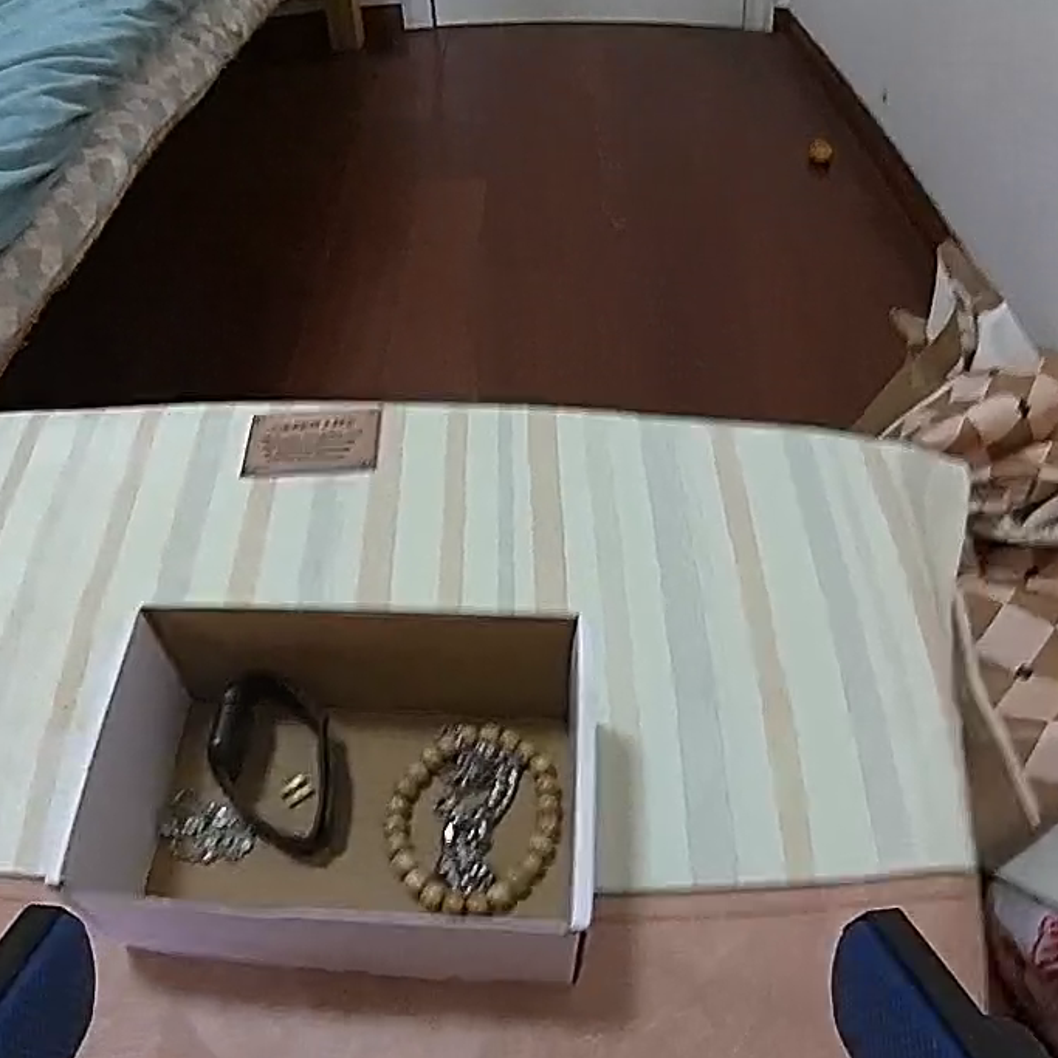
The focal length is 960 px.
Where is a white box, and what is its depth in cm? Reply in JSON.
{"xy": [386, 677], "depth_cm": 38.4}
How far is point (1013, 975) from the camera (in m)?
0.655
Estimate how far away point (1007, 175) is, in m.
1.045
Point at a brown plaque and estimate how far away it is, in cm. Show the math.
Pixel: (291, 439)
Edges: (249, 445), (379, 440)
Size in the image = sqrt((379 - 249)^2 + (445 - 440)^2) = 130 px
Real size: about 7.3 cm
Distance = focal length * real size / size in the image = 960 * 7.3 / 130 = 53.9 cm
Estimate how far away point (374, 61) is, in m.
1.922
